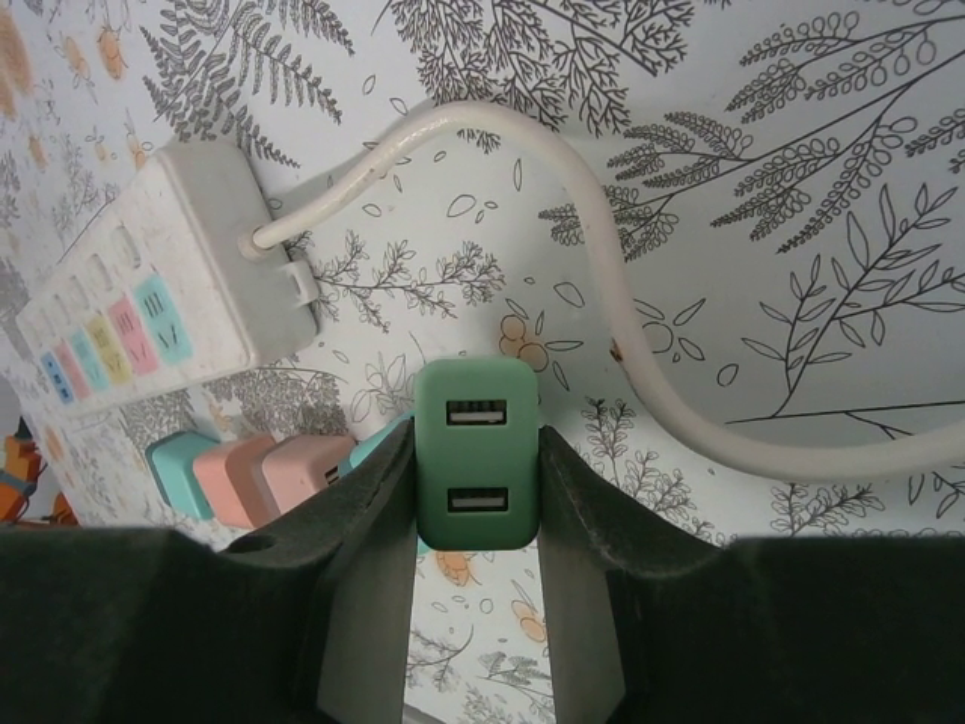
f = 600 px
<question>If you extend the line from the white power strip through the teal plug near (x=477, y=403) beyond the teal plug, does it keep heading left or right horizontally?
Options: left | right</question>
<answer>right</answer>
<question>Should a centred tool travel towards or away from the left side of the frame to grab the white power strip?
Options: towards | away from</question>
<answer>towards</answer>
